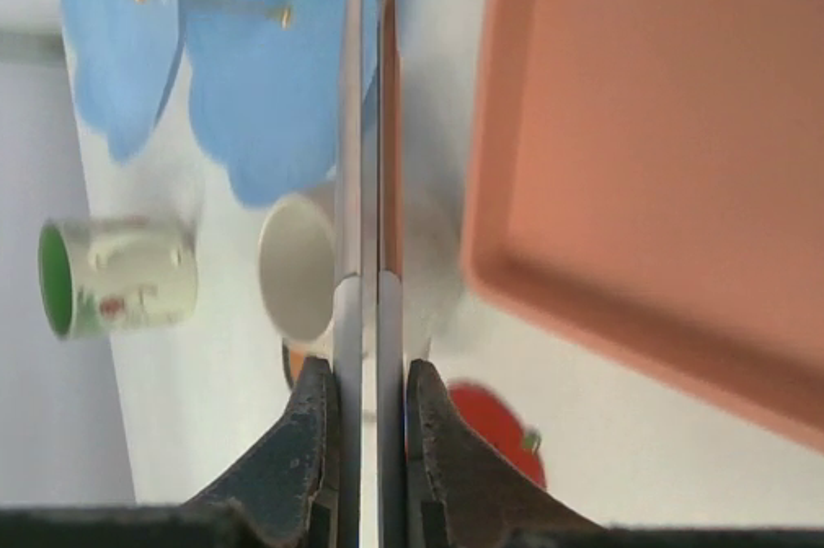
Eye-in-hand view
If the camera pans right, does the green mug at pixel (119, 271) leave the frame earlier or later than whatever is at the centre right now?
earlier
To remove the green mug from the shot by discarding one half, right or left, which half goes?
left
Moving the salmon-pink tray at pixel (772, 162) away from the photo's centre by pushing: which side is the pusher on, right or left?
left
